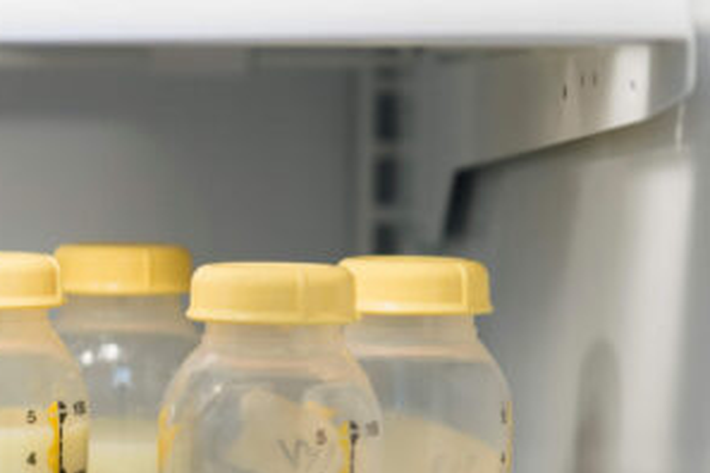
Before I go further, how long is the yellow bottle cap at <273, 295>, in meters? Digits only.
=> 0.045
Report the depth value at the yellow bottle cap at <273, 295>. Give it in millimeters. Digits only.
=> 636
